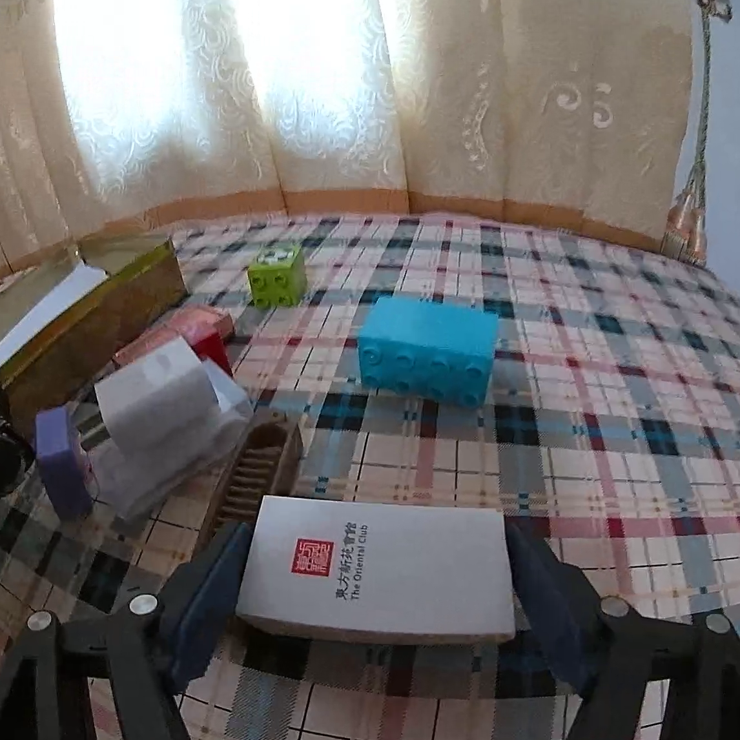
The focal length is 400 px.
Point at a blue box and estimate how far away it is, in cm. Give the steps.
Pixel: (434, 350)
Endpoints: (358, 335), (493, 362)
Apparent size = sqrt((493 - 358)**2 + (362 - 335)**2) = 138 px
True size ~ 6.2 cm
Distance from the camera = focal length * true size / apparent size = 400 * 6.2 / 138 = 18.0 cm
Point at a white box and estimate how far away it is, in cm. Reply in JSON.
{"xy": [162, 391], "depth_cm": 13.5}
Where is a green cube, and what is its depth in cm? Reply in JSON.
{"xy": [276, 275], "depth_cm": 24.4}
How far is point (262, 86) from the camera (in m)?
0.297
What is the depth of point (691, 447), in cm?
16.3
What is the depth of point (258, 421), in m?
0.167
